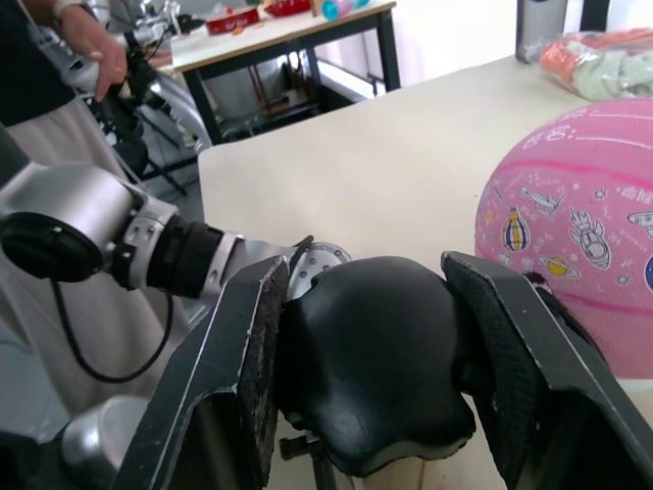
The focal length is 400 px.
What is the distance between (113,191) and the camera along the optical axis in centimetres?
28.6

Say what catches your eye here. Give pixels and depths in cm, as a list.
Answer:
- black handle (369, 373): 7.1 cm

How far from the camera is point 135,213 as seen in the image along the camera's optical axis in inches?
11.67

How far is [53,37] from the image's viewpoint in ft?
2.342

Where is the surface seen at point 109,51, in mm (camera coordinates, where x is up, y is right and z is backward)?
(356, -407, -742)

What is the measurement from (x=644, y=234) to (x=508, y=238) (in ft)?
0.220

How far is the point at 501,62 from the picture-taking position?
0.833 m

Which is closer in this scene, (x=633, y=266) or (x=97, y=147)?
(x=633, y=266)

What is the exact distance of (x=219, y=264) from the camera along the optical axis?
0.291 m

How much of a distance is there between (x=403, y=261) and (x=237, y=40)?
170.9 centimetres

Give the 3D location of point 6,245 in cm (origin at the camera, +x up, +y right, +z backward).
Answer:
(-0.4, -21.1, -26.0)

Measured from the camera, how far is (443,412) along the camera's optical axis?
2.69 inches

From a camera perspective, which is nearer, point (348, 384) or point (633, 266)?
point (348, 384)

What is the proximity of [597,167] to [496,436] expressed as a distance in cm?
19.5

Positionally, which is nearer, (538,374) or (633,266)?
(538,374)

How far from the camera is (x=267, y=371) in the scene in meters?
0.073

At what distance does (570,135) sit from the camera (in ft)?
0.755

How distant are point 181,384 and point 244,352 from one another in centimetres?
1.0
